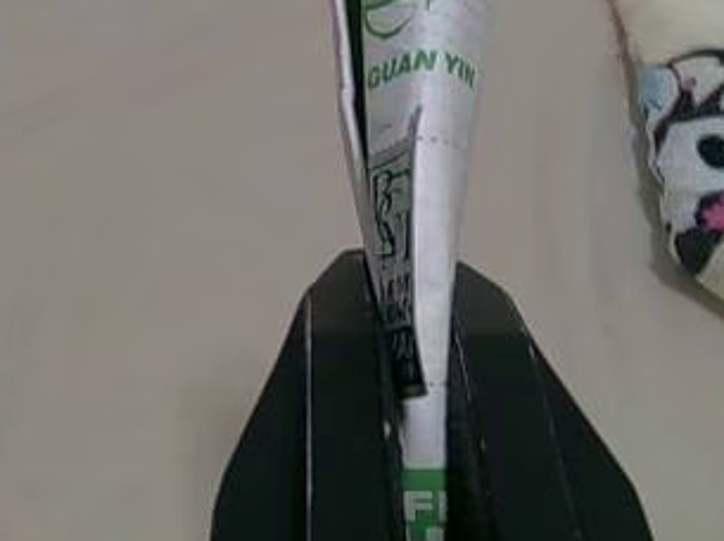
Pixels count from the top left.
<question>Depth order question: does the spot at column 3, row 278 come after the spot at column 357, row 17 going away from the camera? Yes or no?</question>
<answer>Yes</answer>
<question>Depth order question: does the spot at column 22, row 535 come after the spot at column 20, row 243 going away from the camera? Yes or no?</question>
<answer>No</answer>
<question>Determine whether the spot at column 60, row 307 is positioned at a distance of less than 100 centimetres from the camera. Yes or no?</question>
<answer>Yes</answer>
<question>How far are the spot at column 3, row 278 and the spot at column 157, row 380 from each other in centimetres?</question>
<answer>10.7</answer>
<question>I'm wondering how far the spot at column 22, row 535 is from the spot at column 357, row 17. In centimetres, please.</question>
<answer>38.5</answer>
<question>How far from the camera would you say the spot at column 164, row 435 is in centimetres?</question>
<answer>45.7</answer>
<question>the camera and the spot at column 157, row 380 more than 100 centimetres apart? Yes or no?</question>
<answer>No</answer>
